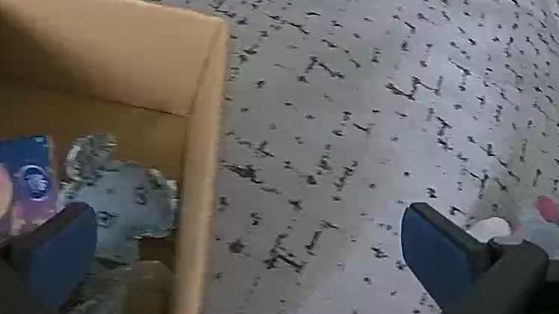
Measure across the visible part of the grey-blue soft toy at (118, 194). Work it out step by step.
True size ≈ 6.2 cm
Edge pixels: (83, 136), (146, 239)
Size in the image = sqrt((146 - 83)^2 + (239 - 136)^2) = 121 px
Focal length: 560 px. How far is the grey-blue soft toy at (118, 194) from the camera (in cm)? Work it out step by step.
Distance from the camera = focal length * true size / size in the image = 560 * 6.2 / 121 = 28.7 cm
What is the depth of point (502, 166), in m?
0.39
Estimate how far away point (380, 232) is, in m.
0.33
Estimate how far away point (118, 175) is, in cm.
27.3
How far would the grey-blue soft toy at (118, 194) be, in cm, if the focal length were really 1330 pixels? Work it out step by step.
Distance from the camera = focal length * true size / size in the image = 1330 * 6.2 / 121 = 68.1 cm
